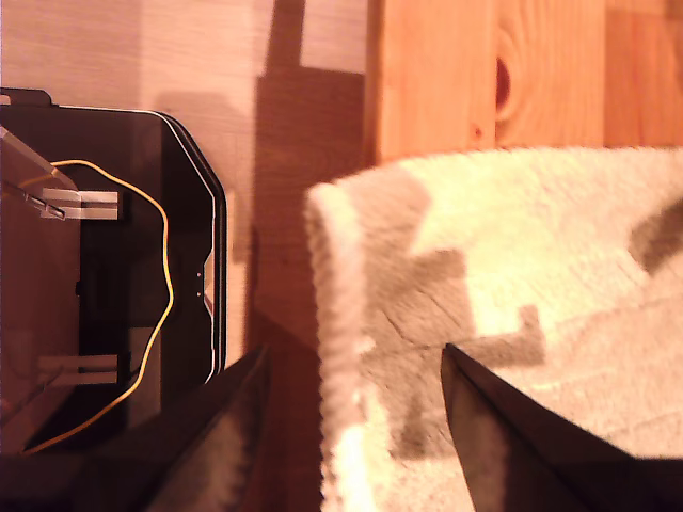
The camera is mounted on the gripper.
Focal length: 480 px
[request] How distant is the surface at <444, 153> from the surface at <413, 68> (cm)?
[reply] Just about 3.1 cm.
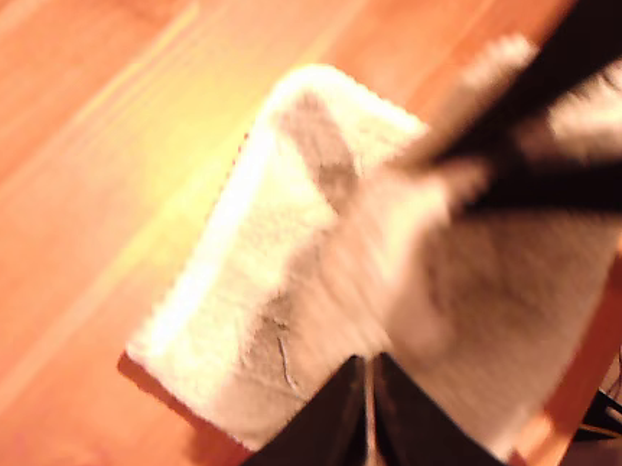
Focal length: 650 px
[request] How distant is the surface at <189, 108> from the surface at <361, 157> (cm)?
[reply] Just about 7.1 cm.
